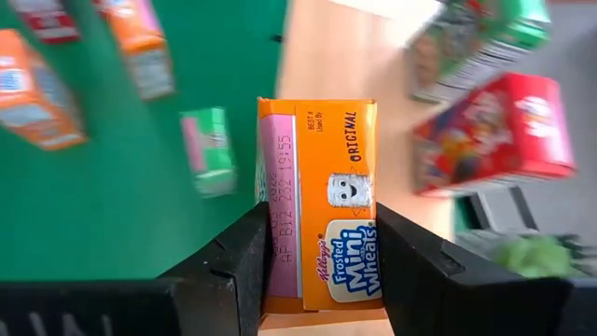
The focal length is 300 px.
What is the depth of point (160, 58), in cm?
33.8
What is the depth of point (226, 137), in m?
0.30
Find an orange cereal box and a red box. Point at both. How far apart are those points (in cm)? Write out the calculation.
Orange cereal box: at (318, 133), depth ≈ 9.3 cm
Red box: at (494, 144), depth ≈ 21.7 cm
Gap in the image plane ≈ 13.7 cm
Depth gap = 21.7 − 9.3 = 12.4 cm
Straight-line distance = √(gap in the image plane² + depth gap²) = √(13.7² + 12.4²) = 18.5 cm
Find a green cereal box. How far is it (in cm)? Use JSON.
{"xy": [481, 34], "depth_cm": 24.8}
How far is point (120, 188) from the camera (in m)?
0.37
